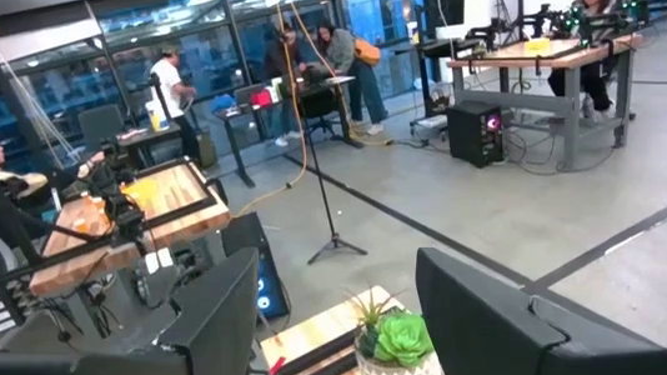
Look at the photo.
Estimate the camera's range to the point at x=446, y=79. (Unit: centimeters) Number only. 497.2
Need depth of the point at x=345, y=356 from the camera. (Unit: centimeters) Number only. 80.2
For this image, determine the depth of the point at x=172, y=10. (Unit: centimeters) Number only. 473.8
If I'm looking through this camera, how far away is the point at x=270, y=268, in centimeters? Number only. 217.1
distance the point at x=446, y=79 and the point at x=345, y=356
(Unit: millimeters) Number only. 4664
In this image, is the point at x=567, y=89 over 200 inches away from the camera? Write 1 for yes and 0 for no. 0
